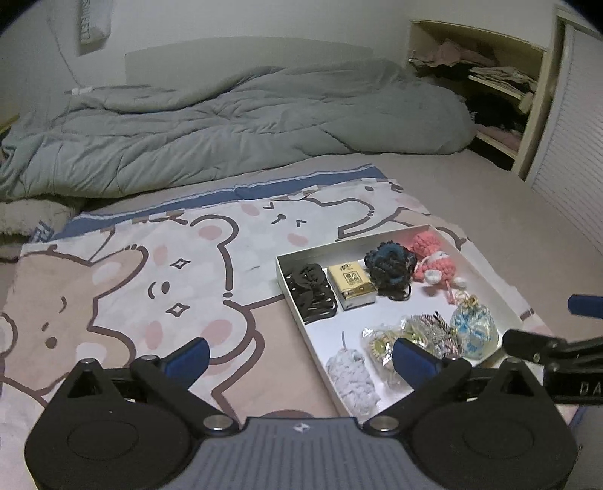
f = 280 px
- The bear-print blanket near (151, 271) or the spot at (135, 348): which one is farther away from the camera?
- the bear-print blanket near (151, 271)
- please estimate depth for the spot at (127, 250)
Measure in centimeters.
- about 47.7 cm
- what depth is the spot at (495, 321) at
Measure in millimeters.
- about 395 mm
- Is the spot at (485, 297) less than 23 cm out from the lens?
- no
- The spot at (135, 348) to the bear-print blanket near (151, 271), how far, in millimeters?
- about 153 mm
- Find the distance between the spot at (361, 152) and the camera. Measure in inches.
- about 35.1 in
